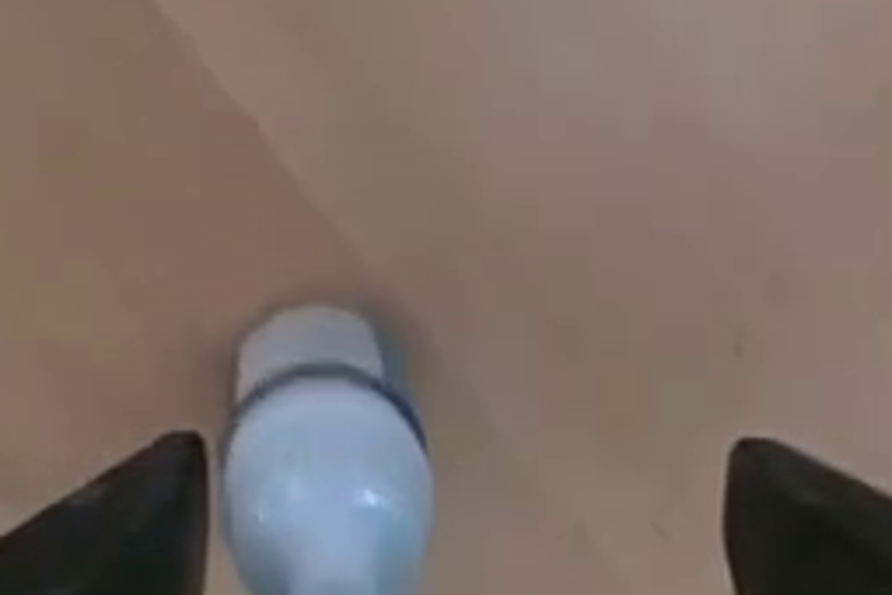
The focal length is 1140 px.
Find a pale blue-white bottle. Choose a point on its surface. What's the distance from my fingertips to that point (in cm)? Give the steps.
Where the fingertips would meet: at (477, 516), depth ≈ 10.9 cm
Pale blue-white bottle: at (316, 474), depth ≈ 8.8 cm
Forward = object depth - fingertip depth = 8.8 - 10.9 = -2.1 cm
Right of the fingertips ≈ -1.5 cm
Down from the fingertips ≈ -0.7 cm
Total distance = √(forward² + right² + down²) = √((-2.1)² + (-1.5)² + (-0.7)²) = 2.7 cm
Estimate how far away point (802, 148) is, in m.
0.121
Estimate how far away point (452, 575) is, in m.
0.131
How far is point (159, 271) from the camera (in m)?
0.122
